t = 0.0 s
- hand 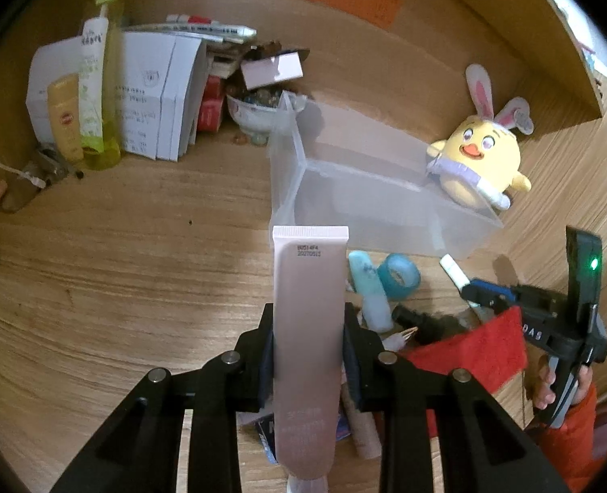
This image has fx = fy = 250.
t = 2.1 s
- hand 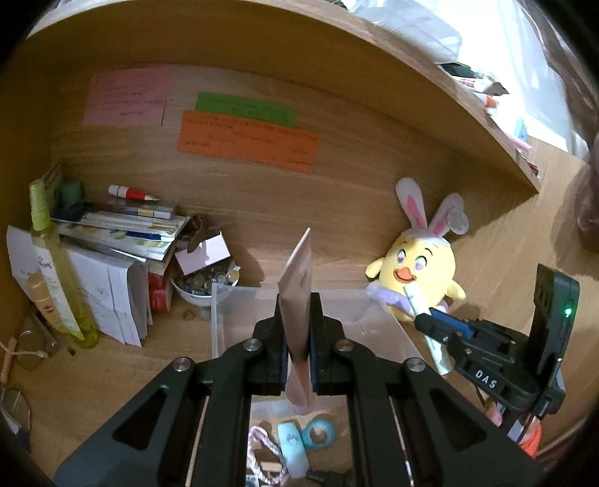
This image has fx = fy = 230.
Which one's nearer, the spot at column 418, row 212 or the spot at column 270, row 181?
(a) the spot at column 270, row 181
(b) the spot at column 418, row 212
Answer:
(a) the spot at column 270, row 181
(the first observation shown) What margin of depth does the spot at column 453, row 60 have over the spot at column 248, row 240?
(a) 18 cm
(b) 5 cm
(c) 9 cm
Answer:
(c) 9 cm
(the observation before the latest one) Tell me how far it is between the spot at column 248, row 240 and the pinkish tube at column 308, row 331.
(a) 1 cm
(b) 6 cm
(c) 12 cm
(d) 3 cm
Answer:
(c) 12 cm
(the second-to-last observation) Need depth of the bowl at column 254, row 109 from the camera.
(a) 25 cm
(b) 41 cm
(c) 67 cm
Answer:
(a) 25 cm
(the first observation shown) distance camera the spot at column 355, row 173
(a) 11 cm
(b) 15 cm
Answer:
(b) 15 cm
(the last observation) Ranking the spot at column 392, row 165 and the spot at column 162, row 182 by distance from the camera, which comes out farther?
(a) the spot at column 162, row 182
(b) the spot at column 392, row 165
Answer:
(b) the spot at column 392, row 165
